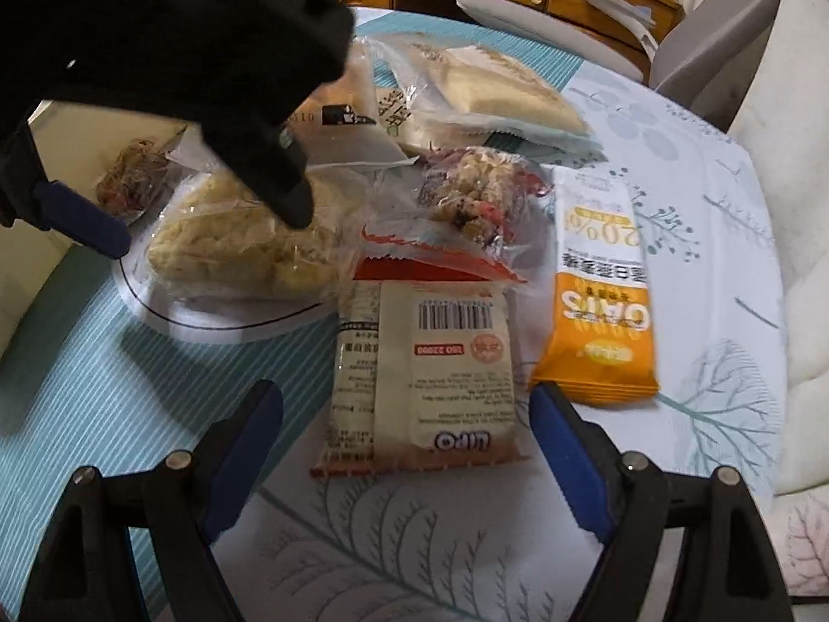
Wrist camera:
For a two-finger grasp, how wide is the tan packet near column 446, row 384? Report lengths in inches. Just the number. 1.8
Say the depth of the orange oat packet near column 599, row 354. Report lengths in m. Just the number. 0.117
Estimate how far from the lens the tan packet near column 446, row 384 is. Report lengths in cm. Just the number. 11.7
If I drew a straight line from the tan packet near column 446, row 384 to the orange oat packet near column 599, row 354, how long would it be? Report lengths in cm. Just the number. 5.7
